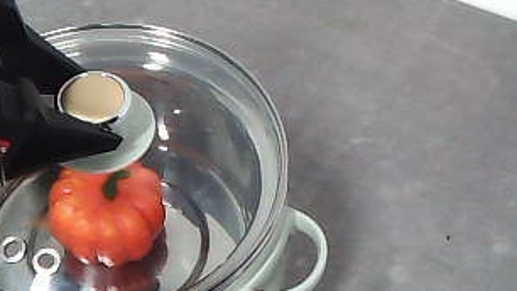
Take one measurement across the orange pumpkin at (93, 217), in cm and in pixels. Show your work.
Real span: about 7.8 cm
Endpoints: (49, 221), (163, 211)
Span in the image = sqrt((163 - 49)^2 + (221 - 211)^2) = 114 px
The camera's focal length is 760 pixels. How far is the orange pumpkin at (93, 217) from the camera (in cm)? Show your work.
Depth = focal length * real span / span in the image = 760 * 7.8 / 114 = 52.0 cm
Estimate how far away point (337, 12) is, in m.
0.79
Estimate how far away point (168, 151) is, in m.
0.58
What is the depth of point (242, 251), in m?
0.46
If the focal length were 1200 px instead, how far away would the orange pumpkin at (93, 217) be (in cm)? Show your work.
Depth = focal length * real span / span in the image = 1200 * 7.8 / 114 = 82.1 cm
